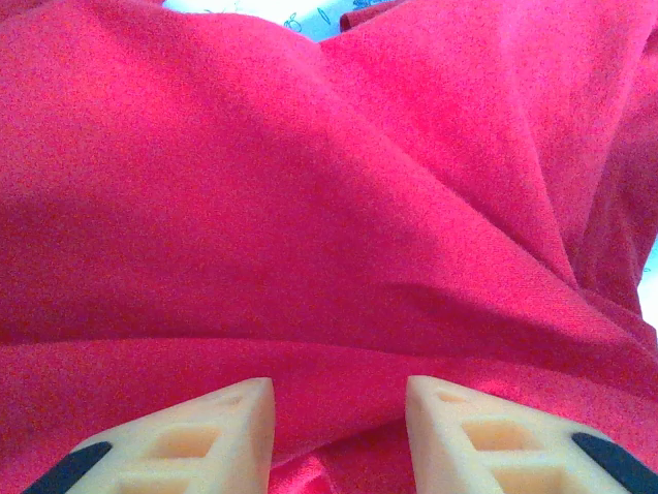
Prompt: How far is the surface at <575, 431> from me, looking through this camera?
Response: ~6.4cm

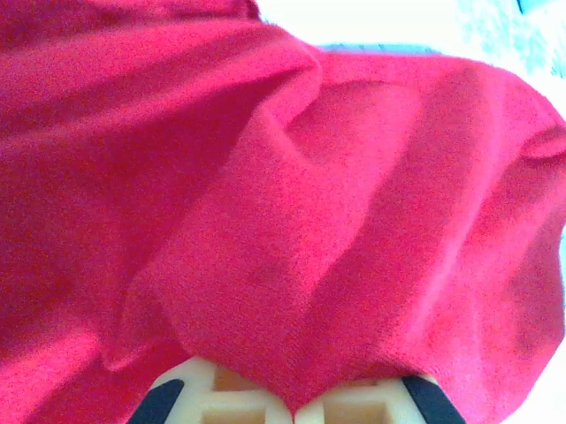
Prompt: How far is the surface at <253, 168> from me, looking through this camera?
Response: ~12.7cm

